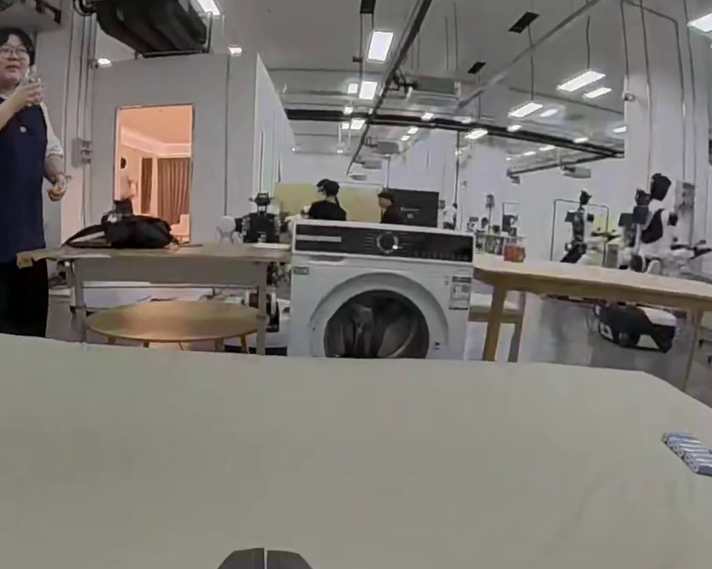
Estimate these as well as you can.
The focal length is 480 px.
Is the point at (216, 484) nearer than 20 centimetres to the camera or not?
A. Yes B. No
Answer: B.
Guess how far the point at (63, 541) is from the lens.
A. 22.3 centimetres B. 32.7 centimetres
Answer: B.
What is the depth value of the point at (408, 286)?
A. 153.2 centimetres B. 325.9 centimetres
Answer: A.
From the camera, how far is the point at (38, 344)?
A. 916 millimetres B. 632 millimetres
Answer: A.
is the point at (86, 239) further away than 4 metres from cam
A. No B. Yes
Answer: A.
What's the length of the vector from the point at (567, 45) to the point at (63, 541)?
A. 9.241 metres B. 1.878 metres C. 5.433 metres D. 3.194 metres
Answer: A.
